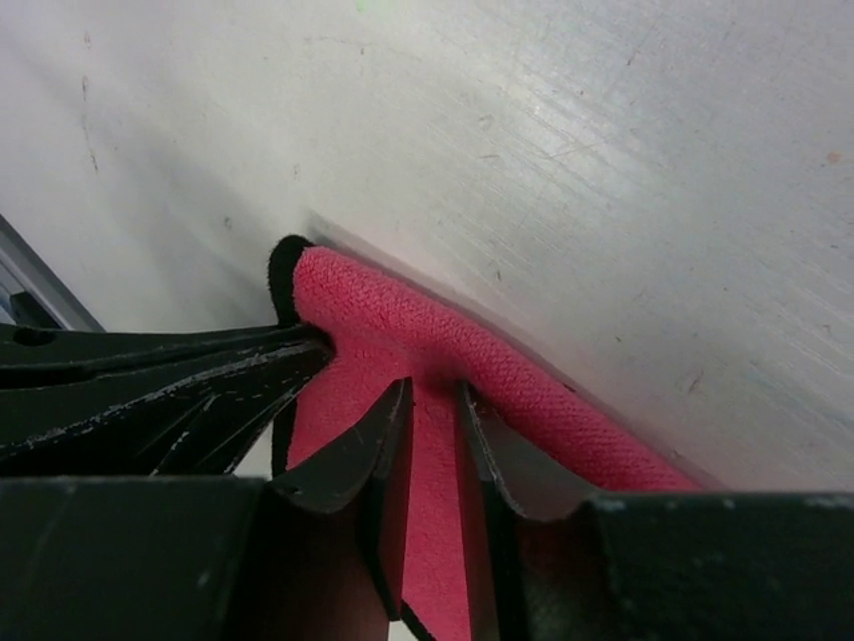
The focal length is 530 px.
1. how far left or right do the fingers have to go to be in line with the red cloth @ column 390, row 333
That's 12 mm left.
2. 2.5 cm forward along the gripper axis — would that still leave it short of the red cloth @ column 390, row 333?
Nope.
